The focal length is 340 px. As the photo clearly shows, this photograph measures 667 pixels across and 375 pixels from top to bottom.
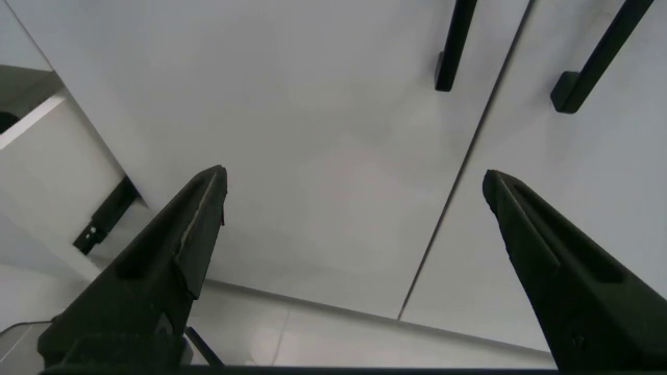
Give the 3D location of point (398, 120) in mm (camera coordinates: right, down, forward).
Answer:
(58, -57, 293)

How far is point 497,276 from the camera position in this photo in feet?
1.401

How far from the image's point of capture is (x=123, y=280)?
0.073 m

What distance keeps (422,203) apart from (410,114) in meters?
0.116

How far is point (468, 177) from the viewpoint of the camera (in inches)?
12.81

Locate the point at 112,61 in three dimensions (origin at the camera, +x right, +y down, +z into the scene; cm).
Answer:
(-19.8, -11.2, 30.4)

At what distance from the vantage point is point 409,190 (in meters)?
0.354

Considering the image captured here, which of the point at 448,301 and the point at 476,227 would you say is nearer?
the point at 476,227

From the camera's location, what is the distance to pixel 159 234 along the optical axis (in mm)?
86

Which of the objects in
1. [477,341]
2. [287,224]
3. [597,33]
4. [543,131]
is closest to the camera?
[597,33]

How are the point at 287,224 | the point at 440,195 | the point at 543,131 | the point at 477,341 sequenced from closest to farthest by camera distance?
the point at 543,131, the point at 440,195, the point at 287,224, the point at 477,341

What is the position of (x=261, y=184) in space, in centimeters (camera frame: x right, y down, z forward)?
(-8.2, -0.1, 39.9)

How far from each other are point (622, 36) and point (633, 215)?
0.202 m

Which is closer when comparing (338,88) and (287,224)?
(338,88)

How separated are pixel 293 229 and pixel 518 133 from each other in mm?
289

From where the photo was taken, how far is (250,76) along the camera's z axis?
0.943ft

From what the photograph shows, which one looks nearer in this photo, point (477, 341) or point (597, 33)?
point (597, 33)

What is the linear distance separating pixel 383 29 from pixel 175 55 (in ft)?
0.572

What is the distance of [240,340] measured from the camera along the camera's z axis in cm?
58.4

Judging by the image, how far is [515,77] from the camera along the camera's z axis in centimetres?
24.7

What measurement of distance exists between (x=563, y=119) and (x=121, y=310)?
0.304 m

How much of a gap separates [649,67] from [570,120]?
5.3 cm

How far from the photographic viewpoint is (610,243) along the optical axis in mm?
341
